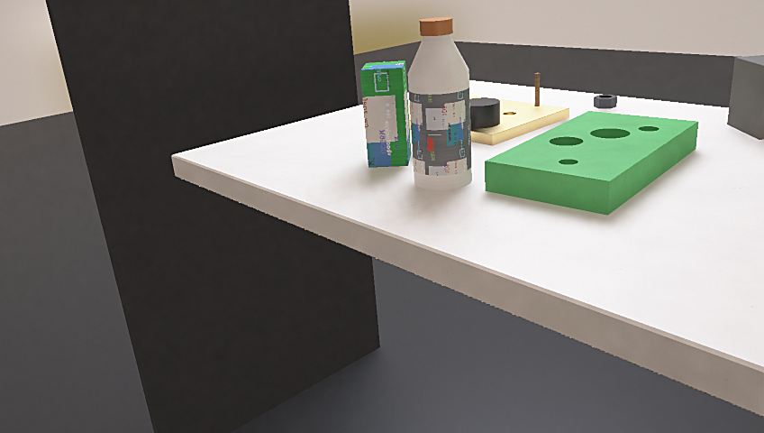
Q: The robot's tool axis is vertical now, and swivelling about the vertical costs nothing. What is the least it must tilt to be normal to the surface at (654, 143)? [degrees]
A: 1
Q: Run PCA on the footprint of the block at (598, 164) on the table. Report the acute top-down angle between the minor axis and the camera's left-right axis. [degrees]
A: 43
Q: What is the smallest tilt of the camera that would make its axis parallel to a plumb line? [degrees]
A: 68
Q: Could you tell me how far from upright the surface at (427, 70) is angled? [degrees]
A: 27
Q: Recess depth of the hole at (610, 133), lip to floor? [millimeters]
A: 9
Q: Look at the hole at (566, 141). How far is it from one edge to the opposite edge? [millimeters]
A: 32
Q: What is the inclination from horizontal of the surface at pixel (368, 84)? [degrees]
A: 90
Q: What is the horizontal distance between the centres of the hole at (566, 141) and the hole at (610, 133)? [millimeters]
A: 51
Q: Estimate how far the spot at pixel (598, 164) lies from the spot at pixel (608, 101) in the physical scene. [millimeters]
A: 335
